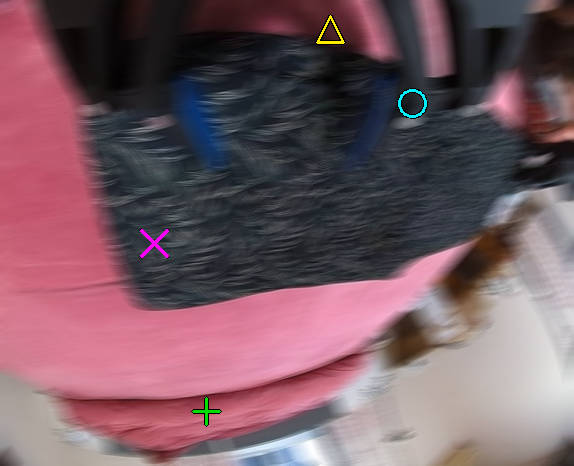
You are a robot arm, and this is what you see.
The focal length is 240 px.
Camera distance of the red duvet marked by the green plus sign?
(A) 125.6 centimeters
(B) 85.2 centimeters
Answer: B
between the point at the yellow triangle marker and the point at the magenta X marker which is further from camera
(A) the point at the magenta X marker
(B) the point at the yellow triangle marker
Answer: A
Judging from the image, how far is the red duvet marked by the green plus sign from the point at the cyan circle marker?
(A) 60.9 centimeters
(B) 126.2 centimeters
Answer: B
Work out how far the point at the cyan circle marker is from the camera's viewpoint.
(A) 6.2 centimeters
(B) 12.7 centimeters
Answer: A
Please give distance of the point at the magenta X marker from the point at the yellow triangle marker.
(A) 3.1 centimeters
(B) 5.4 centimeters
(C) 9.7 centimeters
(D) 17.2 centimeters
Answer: D
